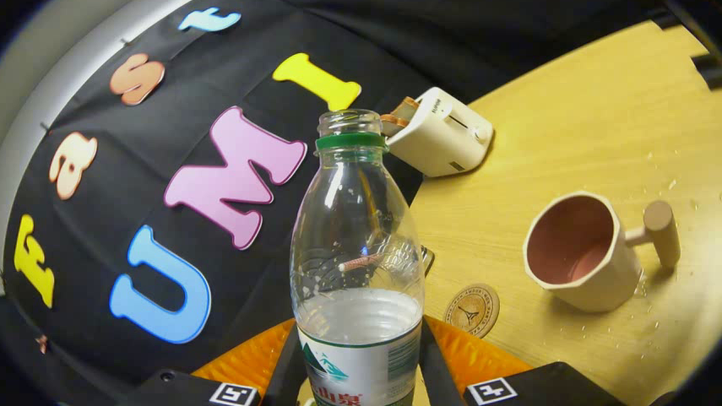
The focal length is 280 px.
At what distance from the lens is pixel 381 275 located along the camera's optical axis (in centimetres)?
10.0

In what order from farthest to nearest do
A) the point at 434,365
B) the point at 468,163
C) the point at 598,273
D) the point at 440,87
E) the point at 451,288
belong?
the point at 440,87, the point at 468,163, the point at 451,288, the point at 598,273, the point at 434,365

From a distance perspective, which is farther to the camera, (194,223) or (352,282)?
(194,223)

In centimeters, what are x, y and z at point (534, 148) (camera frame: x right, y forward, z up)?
(30.5, 41.3, 11.3)

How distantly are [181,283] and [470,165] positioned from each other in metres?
0.741

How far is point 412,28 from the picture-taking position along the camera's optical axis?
2.768ft

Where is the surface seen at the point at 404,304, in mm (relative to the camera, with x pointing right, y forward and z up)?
(17, 101, -46)

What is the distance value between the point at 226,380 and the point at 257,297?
61.9 cm

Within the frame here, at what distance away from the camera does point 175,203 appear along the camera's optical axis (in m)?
0.613

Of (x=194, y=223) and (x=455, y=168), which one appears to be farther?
(x=194, y=223)

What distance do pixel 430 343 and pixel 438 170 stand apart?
52.6 cm

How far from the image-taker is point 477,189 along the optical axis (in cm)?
49.2

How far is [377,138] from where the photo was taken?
0.110 m

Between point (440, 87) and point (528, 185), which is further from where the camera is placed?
point (440, 87)

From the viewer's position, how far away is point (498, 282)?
31.3 cm

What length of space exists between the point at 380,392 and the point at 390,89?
1.014 meters

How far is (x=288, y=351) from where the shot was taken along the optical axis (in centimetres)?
10.2

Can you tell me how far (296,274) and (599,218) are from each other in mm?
217

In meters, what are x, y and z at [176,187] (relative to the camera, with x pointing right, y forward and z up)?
(-0.492, 0.624, 0.049)

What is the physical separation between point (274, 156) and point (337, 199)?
26.72 inches

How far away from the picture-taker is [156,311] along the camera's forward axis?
0.527m

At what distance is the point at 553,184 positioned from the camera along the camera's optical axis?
0.331 metres

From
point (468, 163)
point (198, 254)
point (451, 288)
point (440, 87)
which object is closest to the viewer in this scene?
point (451, 288)
